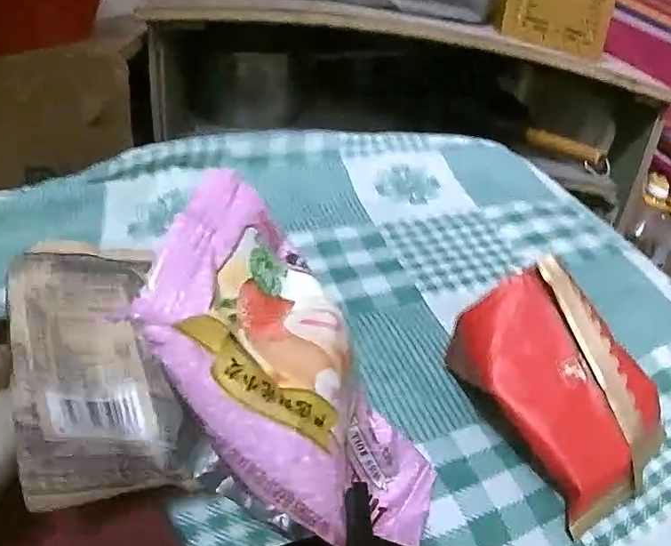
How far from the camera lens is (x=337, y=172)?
0.37m

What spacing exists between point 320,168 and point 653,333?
233mm

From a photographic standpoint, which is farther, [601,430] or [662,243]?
[662,243]

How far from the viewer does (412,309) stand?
0.856 ft

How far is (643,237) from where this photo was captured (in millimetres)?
1046

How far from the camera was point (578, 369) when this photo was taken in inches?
7.08

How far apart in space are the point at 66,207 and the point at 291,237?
0.442 ft

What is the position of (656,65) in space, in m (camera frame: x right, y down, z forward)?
(0.692, -0.489, 1.003)

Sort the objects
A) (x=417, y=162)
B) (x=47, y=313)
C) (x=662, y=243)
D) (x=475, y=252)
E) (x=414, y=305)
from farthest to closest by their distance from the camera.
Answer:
(x=662, y=243), (x=417, y=162), (x=475, y=252), (x=414, y=305), (x=47, y=313)

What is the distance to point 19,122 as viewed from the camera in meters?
0.55

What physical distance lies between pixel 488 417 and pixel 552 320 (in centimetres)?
4.9

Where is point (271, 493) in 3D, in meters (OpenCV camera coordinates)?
(-0.012, 0.041, 0.097)

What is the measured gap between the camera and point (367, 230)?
318mm

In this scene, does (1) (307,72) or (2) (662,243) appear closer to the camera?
(1) (307,72)

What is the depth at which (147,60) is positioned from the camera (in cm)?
65.3

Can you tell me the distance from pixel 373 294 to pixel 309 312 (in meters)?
0.15

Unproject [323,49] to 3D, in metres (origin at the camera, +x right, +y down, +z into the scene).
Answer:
(-0.018, -0.347, 0.799)

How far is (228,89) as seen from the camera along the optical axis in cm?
77.0

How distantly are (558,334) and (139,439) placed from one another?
0.14 m

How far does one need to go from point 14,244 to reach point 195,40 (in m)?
0.57

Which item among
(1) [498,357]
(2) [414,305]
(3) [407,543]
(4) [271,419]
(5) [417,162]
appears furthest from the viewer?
(5) [417,162]

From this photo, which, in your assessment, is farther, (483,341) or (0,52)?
(0,52)

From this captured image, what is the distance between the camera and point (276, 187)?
34.3 cm
